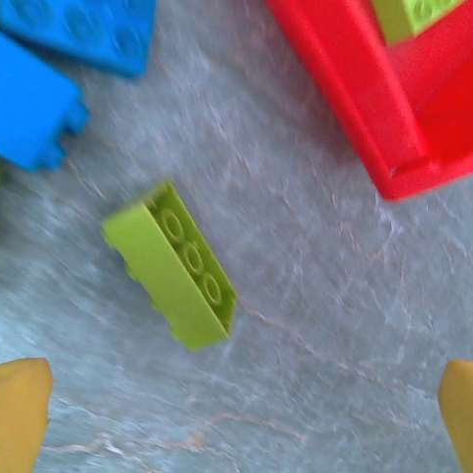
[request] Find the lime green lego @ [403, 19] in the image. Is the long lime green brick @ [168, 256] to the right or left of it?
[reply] left
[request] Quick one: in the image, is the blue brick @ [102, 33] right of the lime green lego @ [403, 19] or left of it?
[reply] left
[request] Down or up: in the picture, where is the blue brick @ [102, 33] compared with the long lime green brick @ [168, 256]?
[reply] up
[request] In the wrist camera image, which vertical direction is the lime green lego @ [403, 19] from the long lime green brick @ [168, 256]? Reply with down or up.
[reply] up
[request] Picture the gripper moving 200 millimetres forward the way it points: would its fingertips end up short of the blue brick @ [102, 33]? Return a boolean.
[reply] false
